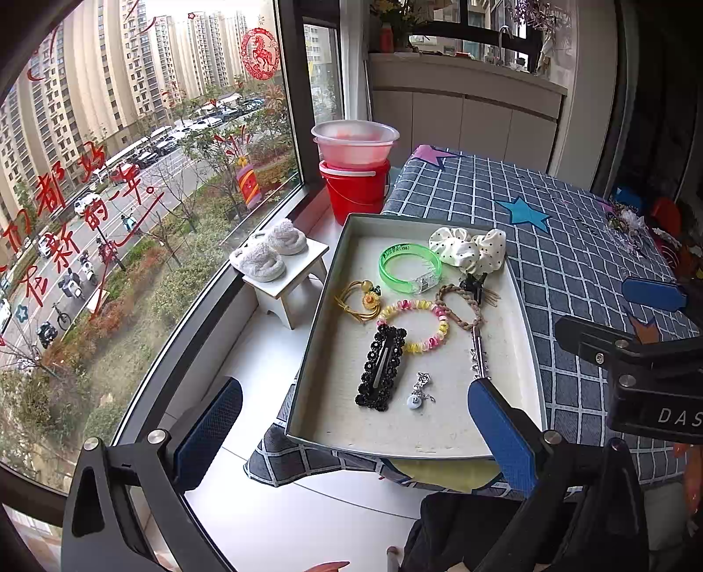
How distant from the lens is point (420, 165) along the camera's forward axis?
1.817 ft

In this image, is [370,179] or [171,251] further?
[370,179]

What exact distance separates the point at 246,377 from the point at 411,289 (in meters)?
0.764

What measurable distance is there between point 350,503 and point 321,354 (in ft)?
1.986

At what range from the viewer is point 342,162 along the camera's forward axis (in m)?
1.065

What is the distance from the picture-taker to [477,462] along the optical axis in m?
0.180

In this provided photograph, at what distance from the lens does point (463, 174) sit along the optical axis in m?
0.528

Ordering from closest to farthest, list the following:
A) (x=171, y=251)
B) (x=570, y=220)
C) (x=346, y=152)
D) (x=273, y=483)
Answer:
(x=273, y=483) < (x=570, y=220) < (x=171, y=251) < (x=346, y=152)

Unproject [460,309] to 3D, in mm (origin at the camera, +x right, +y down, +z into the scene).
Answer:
(116, 9, 284)

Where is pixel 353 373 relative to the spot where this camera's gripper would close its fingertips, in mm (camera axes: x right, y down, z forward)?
(-1, 32, 114)

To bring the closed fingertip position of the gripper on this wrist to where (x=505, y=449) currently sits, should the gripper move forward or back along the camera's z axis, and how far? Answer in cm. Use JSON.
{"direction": "back", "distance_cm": 5.9}

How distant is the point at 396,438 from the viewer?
0.668 feet

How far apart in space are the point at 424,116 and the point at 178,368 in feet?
5.523

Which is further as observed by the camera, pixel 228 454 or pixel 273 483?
pixel 228 454

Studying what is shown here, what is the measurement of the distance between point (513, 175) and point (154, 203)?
95.4 cm

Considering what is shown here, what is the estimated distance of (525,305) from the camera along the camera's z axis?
28.8cm

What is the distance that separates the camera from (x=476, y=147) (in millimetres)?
1300

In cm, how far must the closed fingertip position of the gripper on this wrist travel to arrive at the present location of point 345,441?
11.1

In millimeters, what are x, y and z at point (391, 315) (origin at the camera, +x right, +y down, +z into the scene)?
(38, 15, 280)

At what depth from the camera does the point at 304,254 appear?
0.934 m

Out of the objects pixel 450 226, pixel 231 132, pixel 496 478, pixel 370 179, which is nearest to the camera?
pixel 496 478

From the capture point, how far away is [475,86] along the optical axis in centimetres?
101.6

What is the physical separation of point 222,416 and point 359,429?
0.494 ft

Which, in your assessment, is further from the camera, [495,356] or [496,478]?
[495,356]

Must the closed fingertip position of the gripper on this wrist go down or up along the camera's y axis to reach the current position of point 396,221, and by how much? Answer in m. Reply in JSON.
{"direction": "up", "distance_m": 0.143}

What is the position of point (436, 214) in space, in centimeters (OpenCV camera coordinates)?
(13.4, -14.3, 41.8)

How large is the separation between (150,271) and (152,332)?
0.190 m
